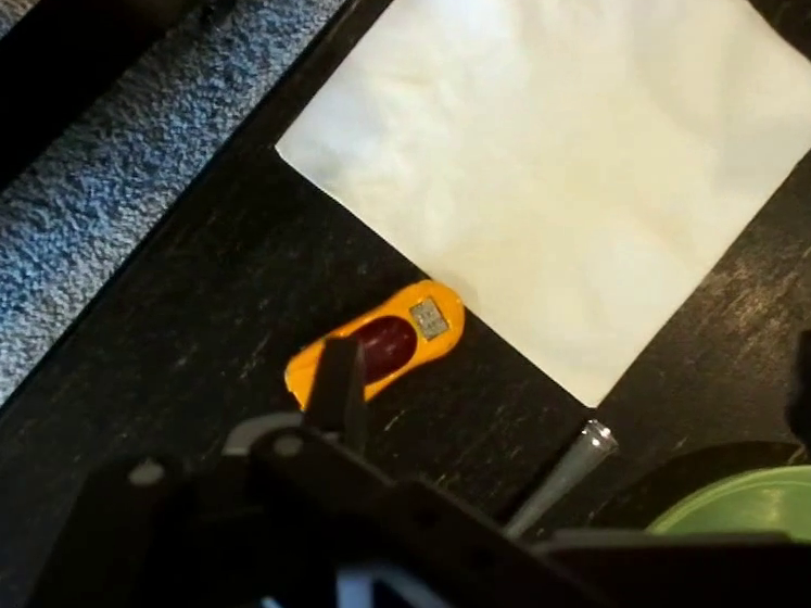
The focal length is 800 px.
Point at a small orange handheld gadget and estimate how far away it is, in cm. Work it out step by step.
Position in the image: (408, 330)
Endpoints: (358, 318), (395, 379)
Size in pixels = √((395 - 358)² + (379 - 318)²) = 71 px
Actual size ≈ 2.7 cm
Depth = focal length · actual size / size in pixels = 800 · 2.7 / 71 = 30.4 cm
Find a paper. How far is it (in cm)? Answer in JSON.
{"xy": [568, 116], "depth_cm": 31.2}
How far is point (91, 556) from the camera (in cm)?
9.2
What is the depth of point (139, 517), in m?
0.099
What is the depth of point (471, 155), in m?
0.310
